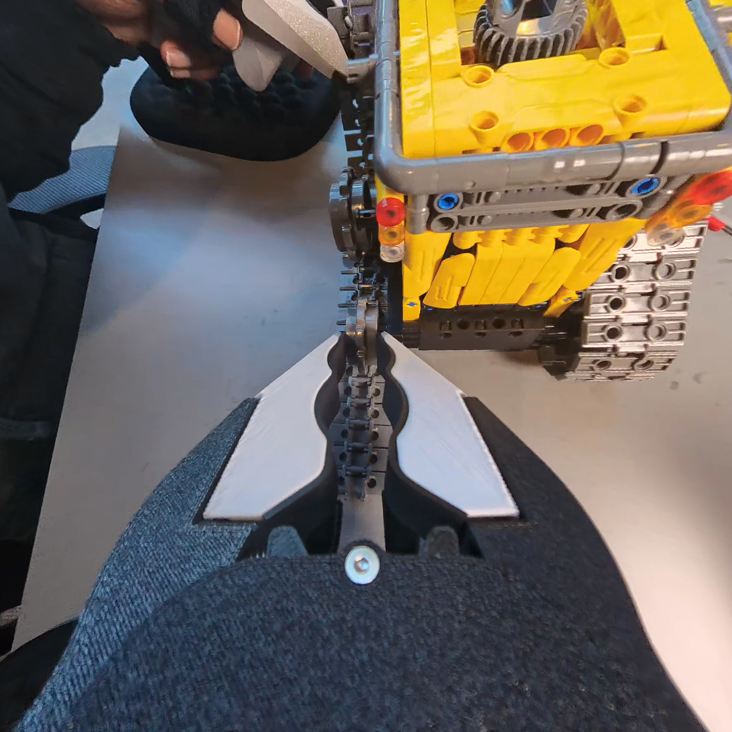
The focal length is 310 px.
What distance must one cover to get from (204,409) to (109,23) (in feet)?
0.824

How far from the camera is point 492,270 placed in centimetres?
11.4

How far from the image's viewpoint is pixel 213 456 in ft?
0.248

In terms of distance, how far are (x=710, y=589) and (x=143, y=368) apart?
318mm

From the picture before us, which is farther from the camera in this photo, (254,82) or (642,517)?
(254,82)

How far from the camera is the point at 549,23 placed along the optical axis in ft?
0.258

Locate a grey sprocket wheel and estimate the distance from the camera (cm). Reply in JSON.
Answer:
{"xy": [362, 321], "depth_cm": 13.8}

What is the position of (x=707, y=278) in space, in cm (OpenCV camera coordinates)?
(19.2, -4.9, 17.2)

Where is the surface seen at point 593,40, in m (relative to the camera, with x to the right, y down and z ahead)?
(0.063, -0.091, 0.085)

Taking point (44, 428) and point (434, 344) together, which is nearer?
point (434, 344)

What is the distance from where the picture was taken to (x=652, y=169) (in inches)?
2.83

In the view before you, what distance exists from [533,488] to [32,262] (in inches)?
12.29

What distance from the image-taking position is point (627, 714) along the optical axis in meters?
0.038

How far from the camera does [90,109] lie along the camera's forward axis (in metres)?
0.238

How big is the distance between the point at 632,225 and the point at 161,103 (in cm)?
34.1

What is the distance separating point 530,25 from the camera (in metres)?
0.079

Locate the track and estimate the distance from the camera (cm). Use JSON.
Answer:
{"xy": [358, 435], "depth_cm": 15.2}

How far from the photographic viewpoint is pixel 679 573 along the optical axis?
13.6 cm

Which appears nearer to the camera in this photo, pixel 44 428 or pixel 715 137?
pixel 715 137
